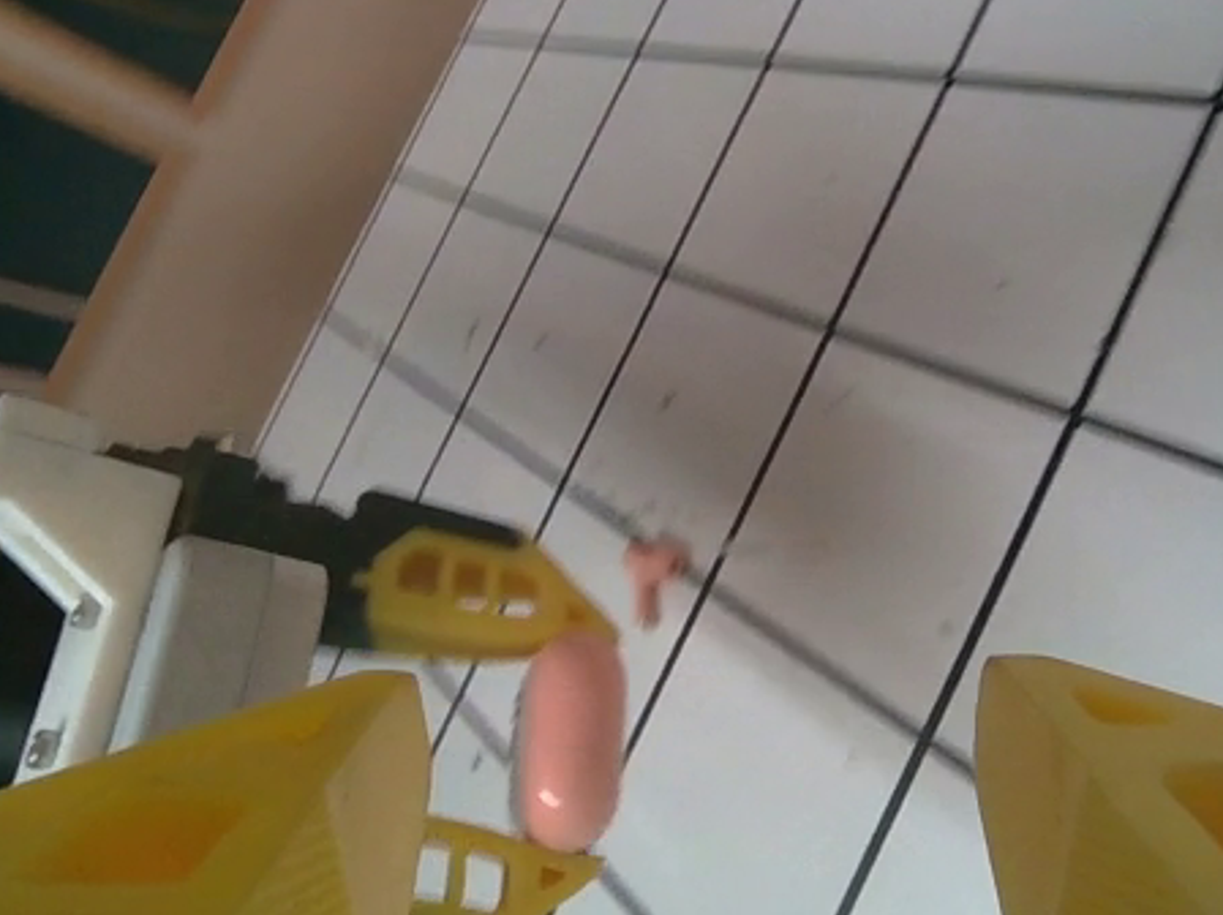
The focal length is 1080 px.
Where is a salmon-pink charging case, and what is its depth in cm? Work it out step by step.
Pixel: (573, 690)
Opposite edges: (563, 851), (573, 633)
Span in pixels = √((573 − 563)² + (851 − 633)²) = 218 px
Physical span ≈ 4.4 cm
Distance = focal length × physical span ÷ span in pixels = 1080 × 4.4 ÷ 218 = 21.8 cm
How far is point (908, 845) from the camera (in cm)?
29.1
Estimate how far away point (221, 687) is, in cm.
15.3
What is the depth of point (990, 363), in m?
0.330
